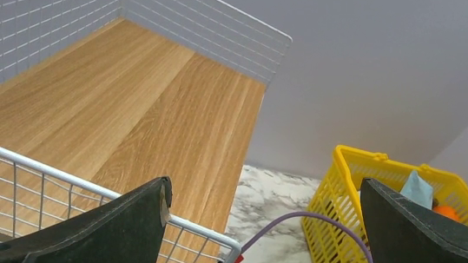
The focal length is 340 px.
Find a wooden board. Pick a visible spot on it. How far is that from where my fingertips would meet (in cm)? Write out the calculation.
Where the fingertips would meet: at (263, 186), depth ≈ 14.9 cm
Wooden board: at (126, 108), depth ≈ 28.4 cm
Ahead = object depth - fingertip depth = 28.4 - 14.9 = 13.5 cm
Right of the fingertips ≈ -12.1 cm
Down from the fingertips ≈ -4.8 cm
Total distance = √(ahead² + right² + down²) = √(13.5² + (-12.1)² + (-4.8)²) = 18.8 cm
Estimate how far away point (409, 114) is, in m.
0.943
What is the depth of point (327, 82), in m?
0.828
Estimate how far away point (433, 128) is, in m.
1.001
